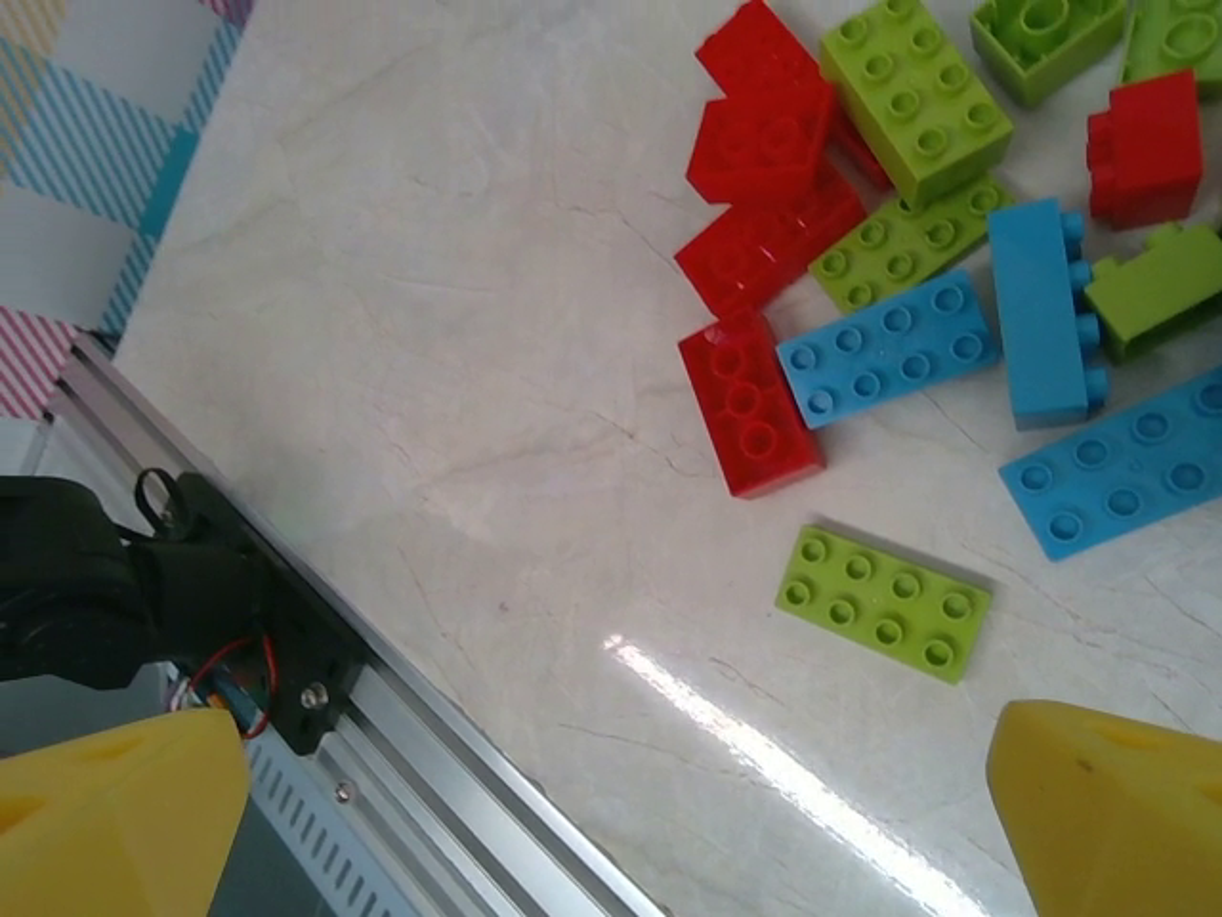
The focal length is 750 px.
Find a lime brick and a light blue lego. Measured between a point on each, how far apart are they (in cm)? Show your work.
Lime brick: pixel (919, 616), depth ≈ 24.3 cm
Light blue lego: pixel (1041, 272), depth ≈ 21.7 cm
Offset in the image plane ≈ 10.8 cm
Depth offset = 24.3 − 21.7 = 2.6 cm
Total distance = √(offset in the image plane² + depth offset²) = √(10.8² + 2.6²) = 11.1 cm
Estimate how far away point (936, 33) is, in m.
0.231
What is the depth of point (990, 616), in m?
0.240
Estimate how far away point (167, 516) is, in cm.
46.8
